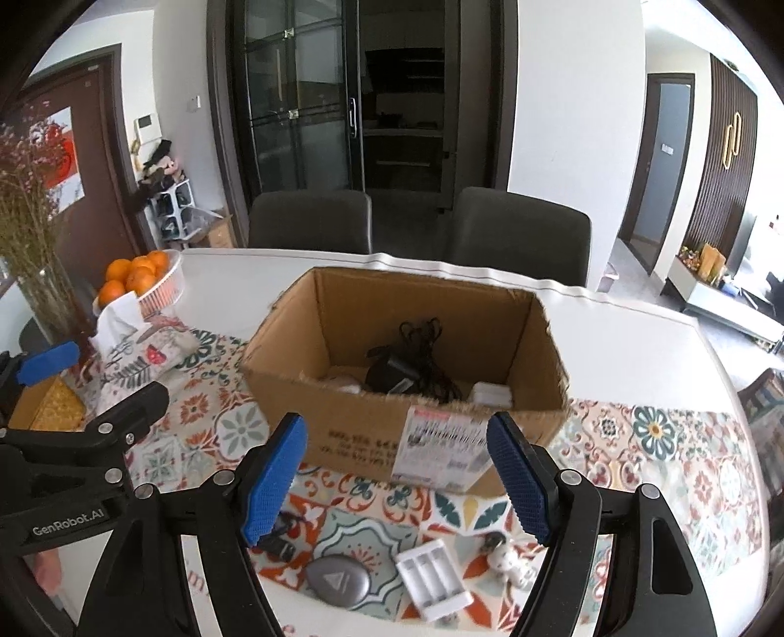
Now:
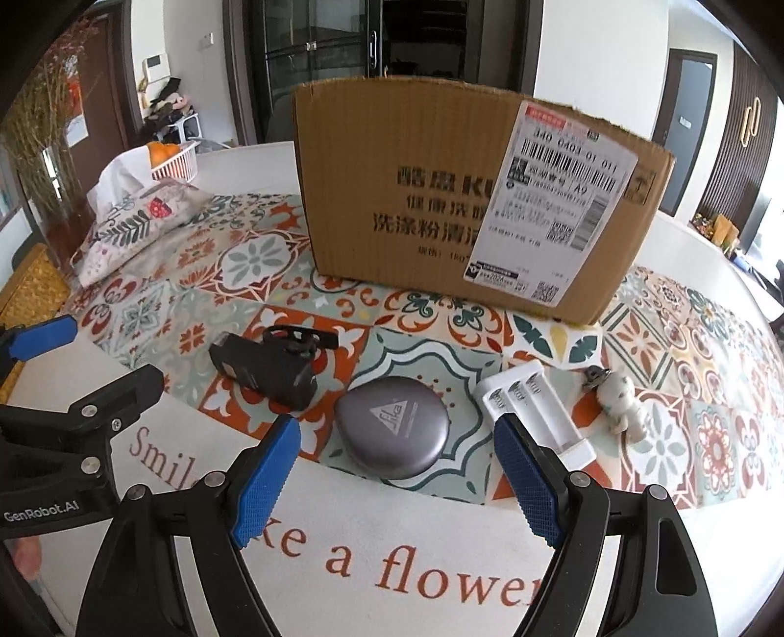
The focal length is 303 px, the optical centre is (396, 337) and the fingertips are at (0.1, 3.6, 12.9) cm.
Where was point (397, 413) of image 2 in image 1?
[337, 579]
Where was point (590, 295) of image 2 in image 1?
[492, 487]
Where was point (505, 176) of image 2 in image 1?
[405, 442]
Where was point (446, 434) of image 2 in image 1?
[367, 589]
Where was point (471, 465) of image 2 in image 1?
[388, 599]
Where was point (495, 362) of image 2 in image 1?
[412, 534]
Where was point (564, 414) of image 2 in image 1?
[455, 573]
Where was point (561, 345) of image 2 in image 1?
[470, 515]
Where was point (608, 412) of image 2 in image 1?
[494, 570]
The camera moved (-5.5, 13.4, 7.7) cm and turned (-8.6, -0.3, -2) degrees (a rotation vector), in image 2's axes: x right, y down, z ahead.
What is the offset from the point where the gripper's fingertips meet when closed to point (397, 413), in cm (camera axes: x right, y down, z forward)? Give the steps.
In image 1: (337, 579)
Lens distortion: too large to triangulate
Estimated depth ≈ 14.3 cm
Right of the camera = (x - centre x) * depth / focal length = (397 - 396) * 14.3 / 303 = 0.0 cm
Down from the camera = (y - centre y) * depth / focal length = (413 - 337) * 14.3 / 303 = 3.6 cm
From the fingertips = (right, down, depth) - fingertips = (0.0, 3.6, 14.3) - (0.1, 3.6, 12.9) = (-0.1, 0.0, 1.4) cm
Between the fingers? maybe
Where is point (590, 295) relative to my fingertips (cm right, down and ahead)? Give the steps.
In image 1: (492, 487)
Lens distortion: too large to triangulate
Estimated depth ≈ 18.6 cm
Right of the camera ≈ 14.1 cm
Down from the camera ≈ -3.0 cm
From the fingertips = (right, down, depth) - fingertips = (14.1, -3.0, 18.6) - (0.1, 3.6, 12.9) = (14.0, -6.6, 5.7) cm
Between the fingers? no
